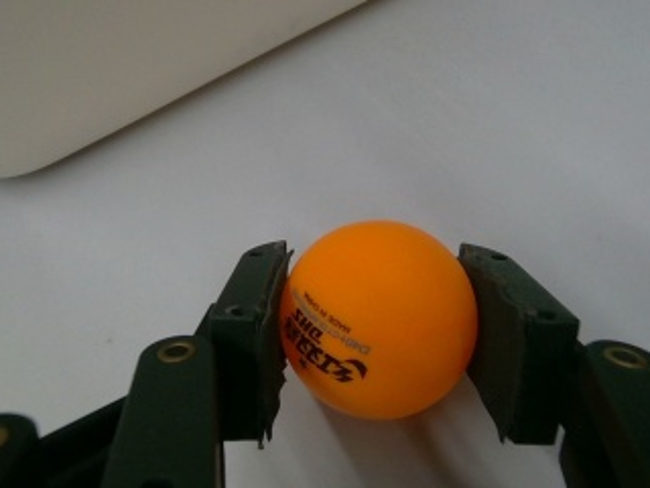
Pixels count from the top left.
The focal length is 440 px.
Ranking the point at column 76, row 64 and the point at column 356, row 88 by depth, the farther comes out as the point at column 356, row 88.
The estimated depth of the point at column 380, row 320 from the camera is six centimetres.
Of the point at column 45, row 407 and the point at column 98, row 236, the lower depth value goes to the point at column 45, row 407.
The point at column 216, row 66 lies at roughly sixteen centimetres from the camera.
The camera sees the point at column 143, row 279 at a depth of fourteen centimetres.
